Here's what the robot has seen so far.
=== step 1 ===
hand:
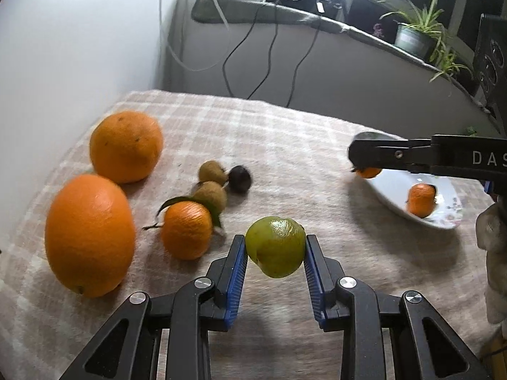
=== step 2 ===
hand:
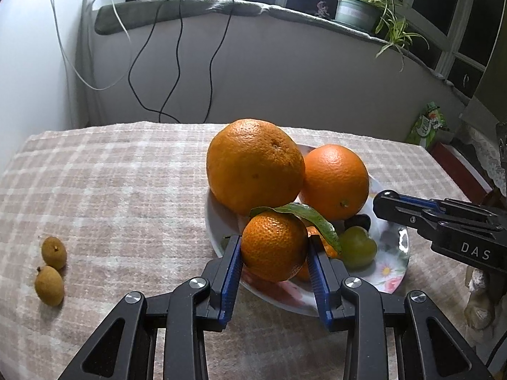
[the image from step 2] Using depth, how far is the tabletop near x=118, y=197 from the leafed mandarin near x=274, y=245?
6.5 in
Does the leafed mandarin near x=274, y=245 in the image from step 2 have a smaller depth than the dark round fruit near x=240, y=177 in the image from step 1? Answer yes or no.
yes
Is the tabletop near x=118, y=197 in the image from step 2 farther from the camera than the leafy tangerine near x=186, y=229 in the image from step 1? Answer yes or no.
yes
